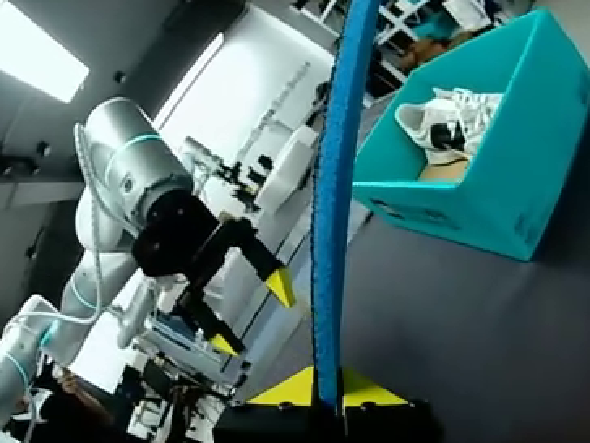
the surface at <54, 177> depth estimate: 10.8 feet.
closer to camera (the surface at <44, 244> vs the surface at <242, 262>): The surface at <242, 262>.
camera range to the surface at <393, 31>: 12.0 feet.
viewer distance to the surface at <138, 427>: 13.9 feet.
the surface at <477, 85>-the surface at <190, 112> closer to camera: The surface at <477, 85>.
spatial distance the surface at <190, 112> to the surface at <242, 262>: 10.2 feet.
